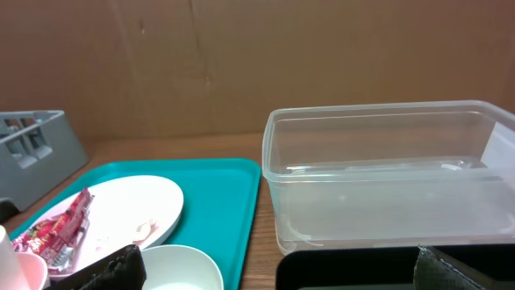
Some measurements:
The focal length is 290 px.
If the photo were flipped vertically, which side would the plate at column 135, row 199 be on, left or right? Left
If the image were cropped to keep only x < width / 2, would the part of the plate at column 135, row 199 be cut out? No
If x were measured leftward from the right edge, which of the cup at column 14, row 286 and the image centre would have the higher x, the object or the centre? The object
